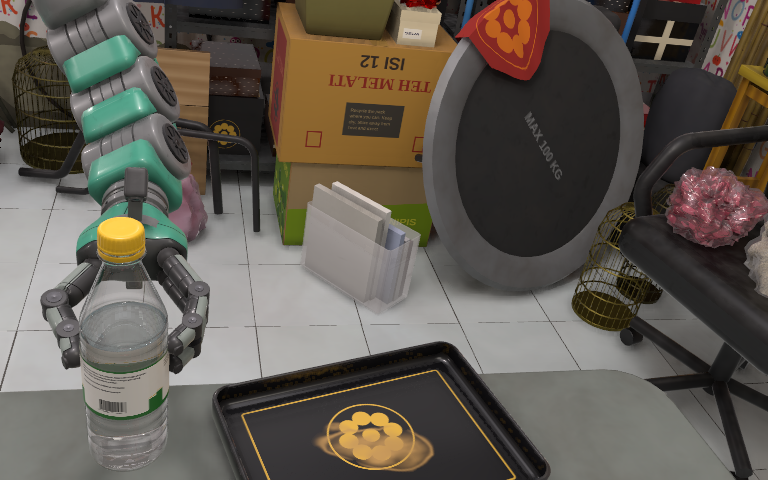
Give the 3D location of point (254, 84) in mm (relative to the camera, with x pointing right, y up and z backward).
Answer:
(-445, 534, -2519)

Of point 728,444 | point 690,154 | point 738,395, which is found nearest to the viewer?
point 728,444

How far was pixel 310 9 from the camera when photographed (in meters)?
2.021

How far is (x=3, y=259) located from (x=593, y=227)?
1.844 metres

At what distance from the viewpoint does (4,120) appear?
2713 mm

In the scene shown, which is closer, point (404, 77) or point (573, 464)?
point (573, 464)

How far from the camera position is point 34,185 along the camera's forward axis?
2.472 metres

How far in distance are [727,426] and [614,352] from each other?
413mm

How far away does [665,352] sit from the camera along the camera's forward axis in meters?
2.244

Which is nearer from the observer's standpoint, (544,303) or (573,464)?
(573,464)

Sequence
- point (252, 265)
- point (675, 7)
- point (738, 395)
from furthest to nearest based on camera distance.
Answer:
point (675, 7) > point (252, 265) > point (738, 395)

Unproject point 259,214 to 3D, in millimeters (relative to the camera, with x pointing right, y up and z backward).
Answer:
(-409, 84, -2407)

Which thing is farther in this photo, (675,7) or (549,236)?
(675,7)

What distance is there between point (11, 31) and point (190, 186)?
1000mm

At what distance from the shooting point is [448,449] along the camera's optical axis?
0.779m

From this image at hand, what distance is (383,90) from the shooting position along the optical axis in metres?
2.168

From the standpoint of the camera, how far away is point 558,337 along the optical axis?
2222 millimetres

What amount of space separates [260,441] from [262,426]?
0.020 meters

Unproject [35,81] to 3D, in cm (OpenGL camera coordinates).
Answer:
(-125.2, 56.9, -263.4)

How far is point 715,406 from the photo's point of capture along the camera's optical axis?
6.780 ft

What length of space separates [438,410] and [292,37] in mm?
1451

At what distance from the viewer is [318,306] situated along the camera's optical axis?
85.15 inches

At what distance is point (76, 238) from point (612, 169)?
1.755 metres
